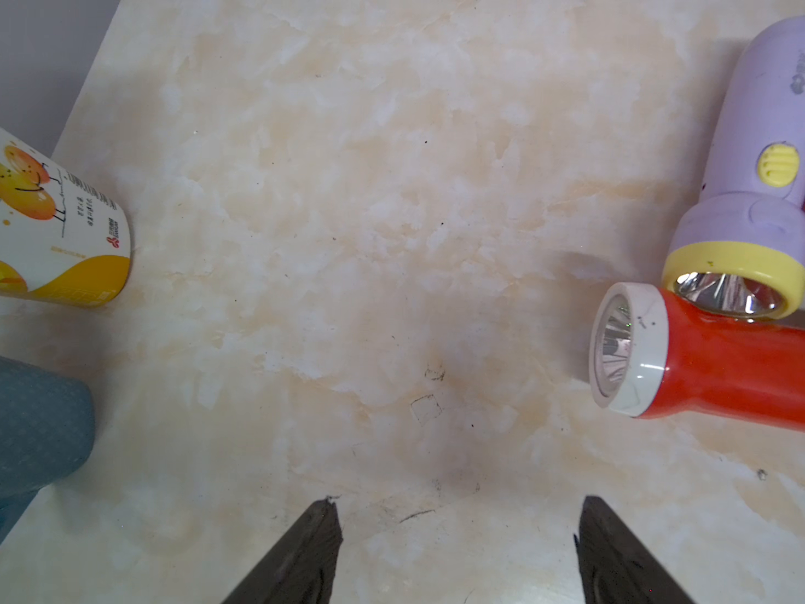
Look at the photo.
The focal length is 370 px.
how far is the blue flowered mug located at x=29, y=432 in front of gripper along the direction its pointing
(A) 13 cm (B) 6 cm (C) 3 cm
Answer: (B) 6 cm
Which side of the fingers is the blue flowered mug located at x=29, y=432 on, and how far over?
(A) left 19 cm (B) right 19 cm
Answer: (A) left 19 cm
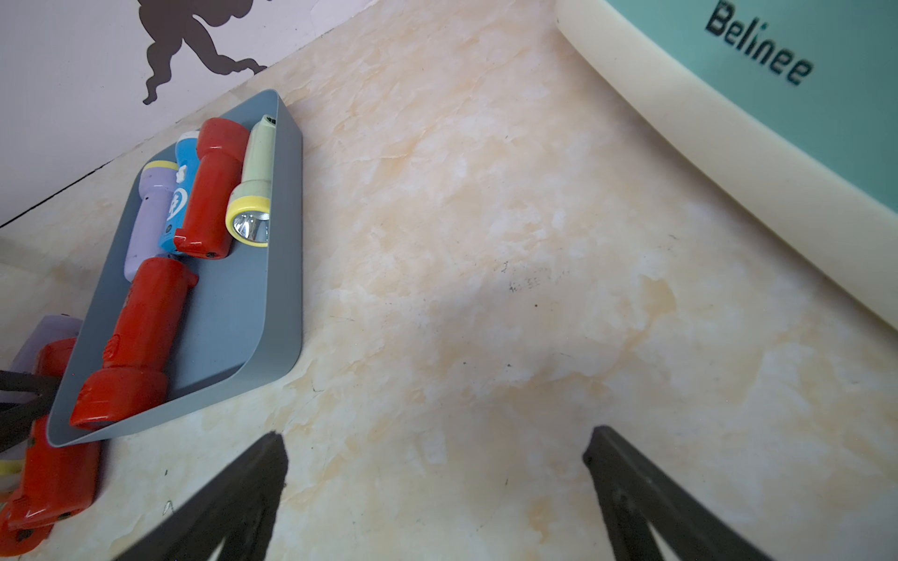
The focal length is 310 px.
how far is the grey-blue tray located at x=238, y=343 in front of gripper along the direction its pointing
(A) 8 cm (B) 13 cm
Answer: (B) 13 cm
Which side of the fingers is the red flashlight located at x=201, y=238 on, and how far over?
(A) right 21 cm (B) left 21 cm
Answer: (B) left 21 cm
